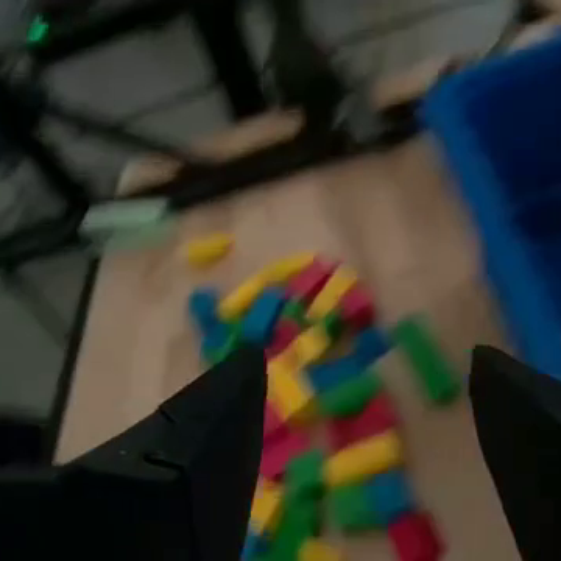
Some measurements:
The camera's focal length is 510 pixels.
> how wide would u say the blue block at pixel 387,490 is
3.0cm
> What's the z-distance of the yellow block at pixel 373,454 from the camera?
39.6cm
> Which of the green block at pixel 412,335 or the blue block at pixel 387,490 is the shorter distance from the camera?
The blue block
